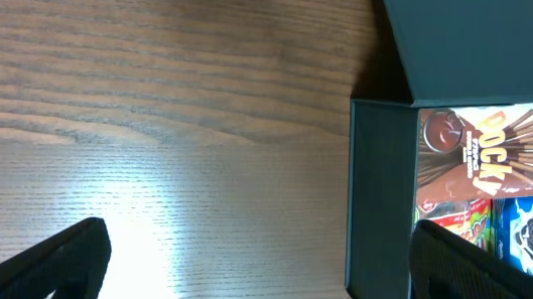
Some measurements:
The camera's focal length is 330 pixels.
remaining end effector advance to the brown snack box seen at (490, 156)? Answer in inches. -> ~5.5 in
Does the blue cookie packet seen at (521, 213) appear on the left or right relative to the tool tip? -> right
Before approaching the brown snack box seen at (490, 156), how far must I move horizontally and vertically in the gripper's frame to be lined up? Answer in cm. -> 17.8 cm to the right; 6.2 cm down
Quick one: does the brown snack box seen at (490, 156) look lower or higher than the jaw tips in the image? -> higher
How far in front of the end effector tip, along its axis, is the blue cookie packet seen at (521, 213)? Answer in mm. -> ~148 mm
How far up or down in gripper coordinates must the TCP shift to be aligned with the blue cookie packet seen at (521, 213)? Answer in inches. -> 5.0 in down
